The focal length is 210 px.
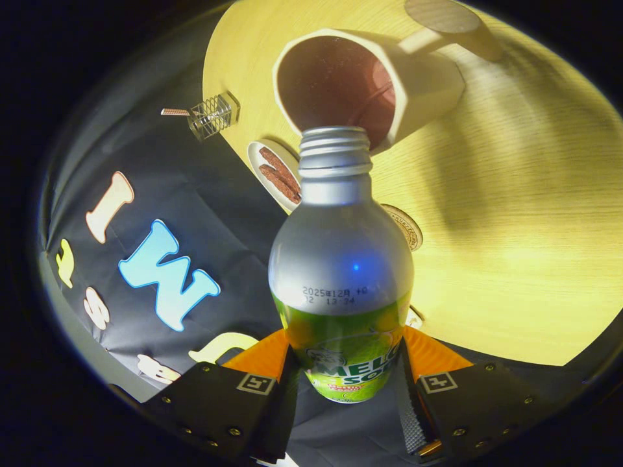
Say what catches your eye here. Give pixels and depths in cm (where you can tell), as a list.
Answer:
- coaster (405, 226)
- bottle (341, 259): 7.1 cm
- cup (356, 85)

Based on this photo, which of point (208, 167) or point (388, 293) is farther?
point (208, 167)

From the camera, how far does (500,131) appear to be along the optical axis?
4.21 inches

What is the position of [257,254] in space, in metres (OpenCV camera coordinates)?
(-0.170, 0.073, 0.644)

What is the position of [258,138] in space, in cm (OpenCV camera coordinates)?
(-12.3, -23.3, 41.0)

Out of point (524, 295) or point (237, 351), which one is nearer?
point (524, 295)

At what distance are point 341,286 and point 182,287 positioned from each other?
681 mm

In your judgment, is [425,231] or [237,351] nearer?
[425,231]

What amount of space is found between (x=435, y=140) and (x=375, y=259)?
0.184 m

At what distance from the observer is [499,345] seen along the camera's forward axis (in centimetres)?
30.7

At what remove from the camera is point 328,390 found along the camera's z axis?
106 mm

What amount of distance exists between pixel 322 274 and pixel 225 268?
617 millimetres

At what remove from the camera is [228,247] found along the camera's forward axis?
0.622 m

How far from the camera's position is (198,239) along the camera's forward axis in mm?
597

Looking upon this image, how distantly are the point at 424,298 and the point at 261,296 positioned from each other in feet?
1.568

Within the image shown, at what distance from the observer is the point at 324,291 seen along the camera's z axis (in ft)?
0.235

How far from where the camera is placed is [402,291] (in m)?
0.077

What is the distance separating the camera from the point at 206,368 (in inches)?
2.82
